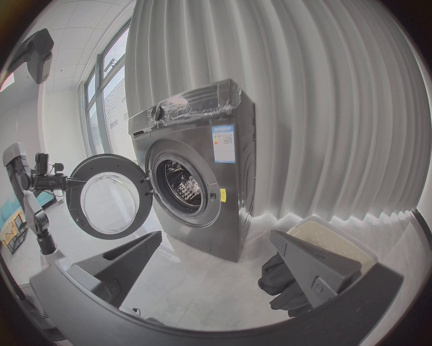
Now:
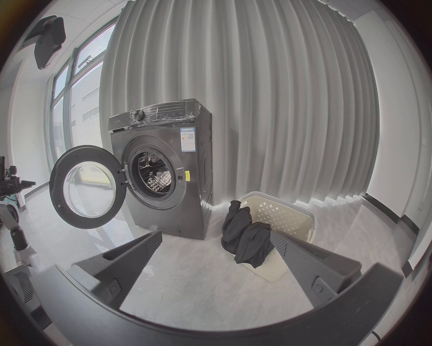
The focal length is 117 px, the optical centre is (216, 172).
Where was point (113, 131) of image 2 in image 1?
[134, 134]
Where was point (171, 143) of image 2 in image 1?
[200, 150]
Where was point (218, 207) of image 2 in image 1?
[259, 218]
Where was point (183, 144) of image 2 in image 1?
[216, 151]
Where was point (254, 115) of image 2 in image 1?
[309, 104]
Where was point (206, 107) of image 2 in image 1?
[247, 93]
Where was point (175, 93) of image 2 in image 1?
[207, 82]
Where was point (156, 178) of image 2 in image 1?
[189, 182]
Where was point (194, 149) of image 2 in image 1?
[233, 159]
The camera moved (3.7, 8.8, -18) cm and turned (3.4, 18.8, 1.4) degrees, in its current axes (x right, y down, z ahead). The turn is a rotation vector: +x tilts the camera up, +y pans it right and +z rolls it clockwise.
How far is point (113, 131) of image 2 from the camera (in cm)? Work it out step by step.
In image 1: (134, 134)
Lens distortion: too large to triangulate
Depth by eye ≈ 54.2 cm
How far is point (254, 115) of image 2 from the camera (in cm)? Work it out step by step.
In image 1: (309, 104)
Lens distortion: too large to triangulate
Depth by eye ≈ 88.6 cm
